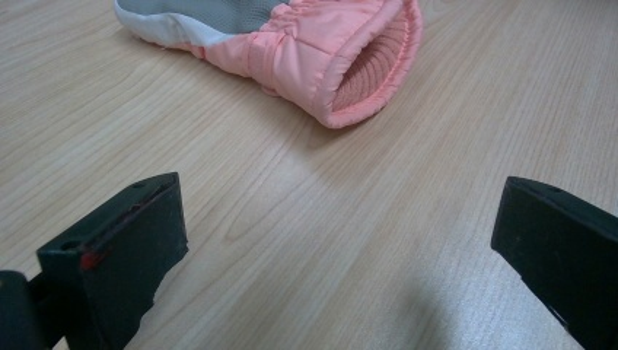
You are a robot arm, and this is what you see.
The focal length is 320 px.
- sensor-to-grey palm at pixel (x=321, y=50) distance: 13.7cm.
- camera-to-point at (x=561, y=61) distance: 19.2cm.
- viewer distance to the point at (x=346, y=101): 15.7cm.
